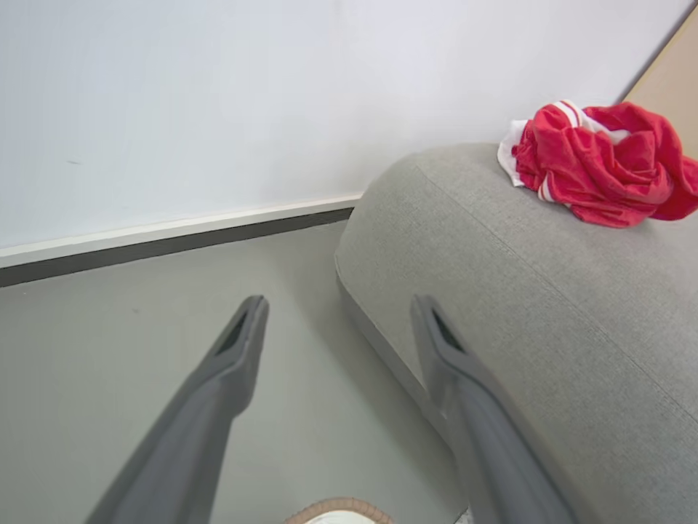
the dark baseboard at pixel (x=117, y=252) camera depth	577 mm.
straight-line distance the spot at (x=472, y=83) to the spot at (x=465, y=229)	561 mm.
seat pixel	(x=555, y=306)
